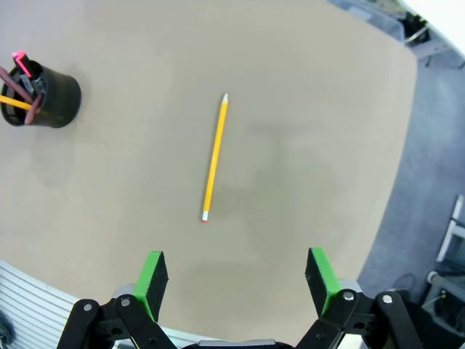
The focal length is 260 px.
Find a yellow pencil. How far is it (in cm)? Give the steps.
Position in the image: (216, 155)
Endpoints: (203, 221), (226, 93)
Size in pixels = sqrt((226 - 203)^2 + (221 - 93)^2) = 130 px
Physical size ≈ 18.2 cm
Distance from the camera = focal length * physical size / size in pixels = 260 * 18.2 / 130 = 36.4 cm
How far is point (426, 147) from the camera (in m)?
1.407
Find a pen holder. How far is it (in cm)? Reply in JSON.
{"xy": [54, 98], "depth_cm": 26.3}
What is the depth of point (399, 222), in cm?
145.0
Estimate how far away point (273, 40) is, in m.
0.345
